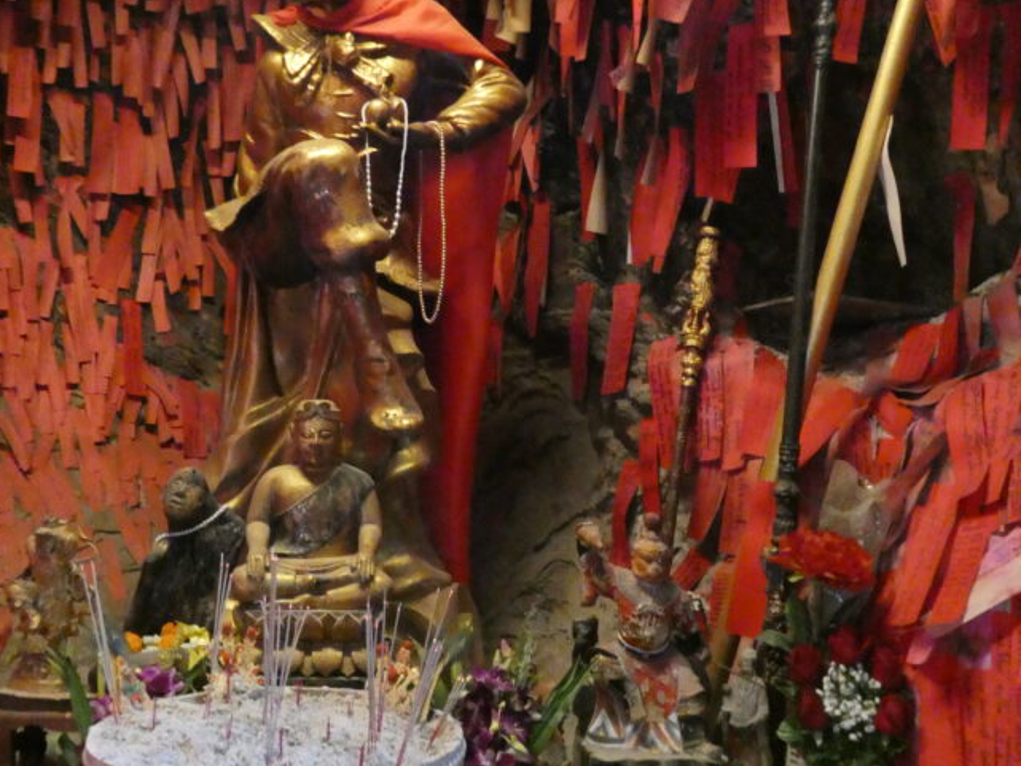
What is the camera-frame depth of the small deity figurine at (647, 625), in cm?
162.0
